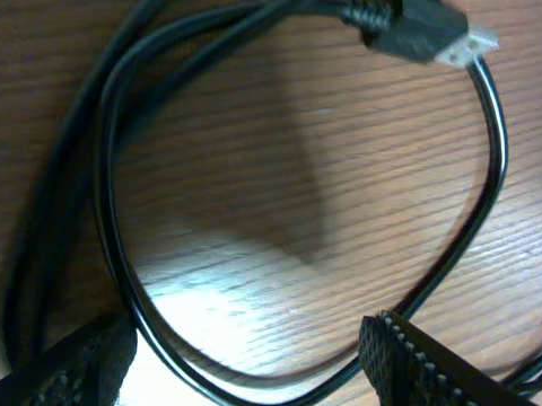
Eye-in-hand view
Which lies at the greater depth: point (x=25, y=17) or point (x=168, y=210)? point (x=168, y=210)
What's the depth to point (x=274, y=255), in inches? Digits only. 4.2
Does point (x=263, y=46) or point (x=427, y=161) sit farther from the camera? point (x=427, y=161)
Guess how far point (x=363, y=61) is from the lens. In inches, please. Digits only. 4.0
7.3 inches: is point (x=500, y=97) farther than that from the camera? No
